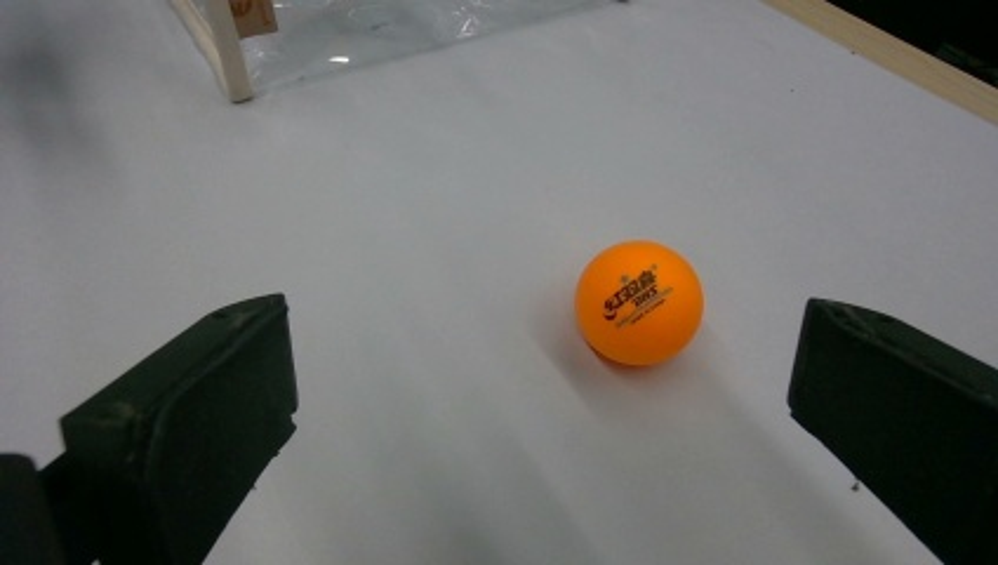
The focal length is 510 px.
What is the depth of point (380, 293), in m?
0.183
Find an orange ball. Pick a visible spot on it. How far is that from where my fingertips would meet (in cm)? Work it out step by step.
Where the fingertips would meet: pixel (538, 311), depth ~ 11.2 cm
Orange ball: pixel (639, 293), depth ~ 14.8 cm
Ahead = object depth - fingertip depth = 14.8 - 11.2 = 3.6 cm
Right of the fingertips ~ 3.2 cm
Down from the fingertips ~ -0.3 cm
Straight-line distance = sqrt(ahead**2 + right**2 + down**2) = sqrt(3.6**2 + 3.2**2 + (-0.3)**2) = 4.8 cm
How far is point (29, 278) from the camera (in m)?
0.176
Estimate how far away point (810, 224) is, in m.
0.220
